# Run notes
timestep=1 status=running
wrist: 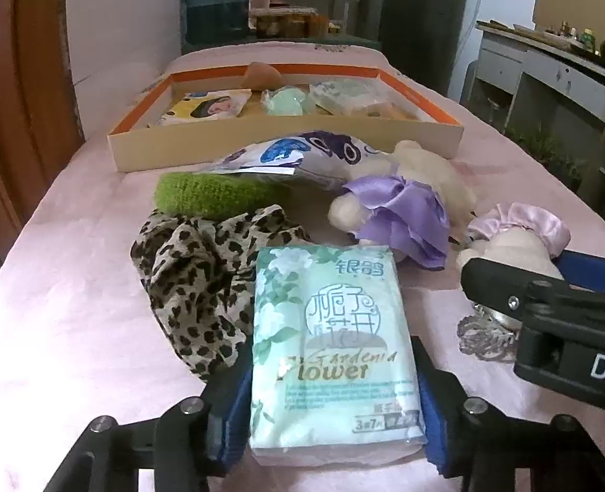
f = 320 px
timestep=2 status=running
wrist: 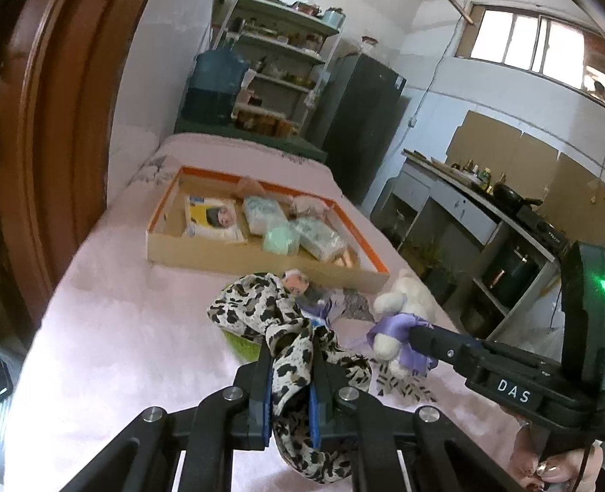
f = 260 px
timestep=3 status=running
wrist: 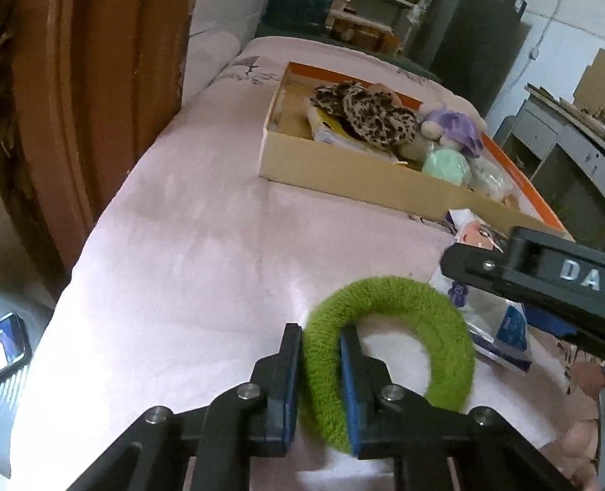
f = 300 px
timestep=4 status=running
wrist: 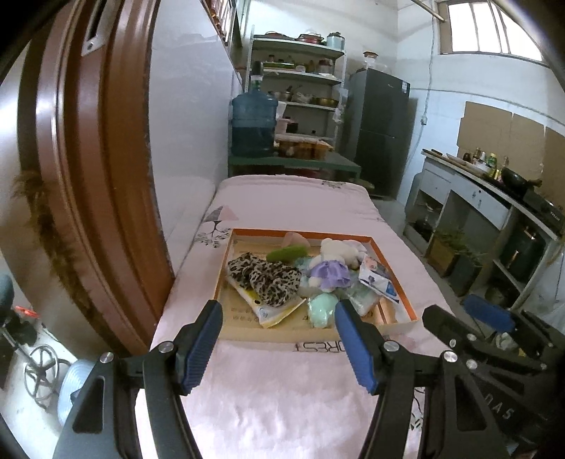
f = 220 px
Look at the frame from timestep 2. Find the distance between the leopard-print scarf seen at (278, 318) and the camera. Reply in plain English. The depth is 0.109 m.
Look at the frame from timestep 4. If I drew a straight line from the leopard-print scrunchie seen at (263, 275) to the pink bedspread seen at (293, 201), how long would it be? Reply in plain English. Just about 0.388 m.
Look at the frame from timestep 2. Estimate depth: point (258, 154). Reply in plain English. It's about 0.755 m away.
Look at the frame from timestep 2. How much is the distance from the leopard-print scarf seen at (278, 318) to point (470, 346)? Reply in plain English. I'd say 0.124 m.
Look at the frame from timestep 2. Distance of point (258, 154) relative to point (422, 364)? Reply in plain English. 0.730 m or so.
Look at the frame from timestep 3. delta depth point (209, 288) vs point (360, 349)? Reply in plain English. My estimate is 0.029 m.
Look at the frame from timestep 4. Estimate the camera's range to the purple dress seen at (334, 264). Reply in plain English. That's 0.304 m.
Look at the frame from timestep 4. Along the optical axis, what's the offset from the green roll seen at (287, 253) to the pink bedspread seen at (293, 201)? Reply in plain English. That's about 0.305 m.
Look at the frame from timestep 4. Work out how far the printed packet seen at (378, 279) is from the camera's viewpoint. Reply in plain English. 0.306 m or so.
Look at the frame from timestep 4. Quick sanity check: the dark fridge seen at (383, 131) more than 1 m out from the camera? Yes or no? yes
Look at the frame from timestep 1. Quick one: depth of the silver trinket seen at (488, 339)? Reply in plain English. Roughly 0.117 m.
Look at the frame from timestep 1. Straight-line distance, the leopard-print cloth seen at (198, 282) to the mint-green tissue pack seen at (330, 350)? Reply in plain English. Straight line: 0.059 m.
